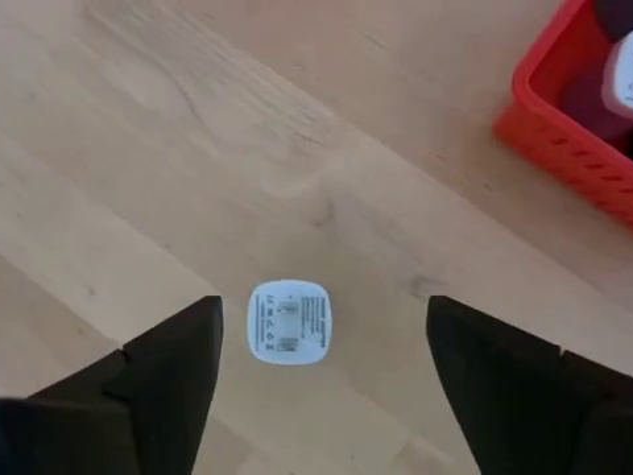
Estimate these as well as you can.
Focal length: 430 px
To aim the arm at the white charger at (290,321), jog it 0.01 meters to the left and 0.02 meters down.
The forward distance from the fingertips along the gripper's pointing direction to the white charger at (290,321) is 0.03 meters.
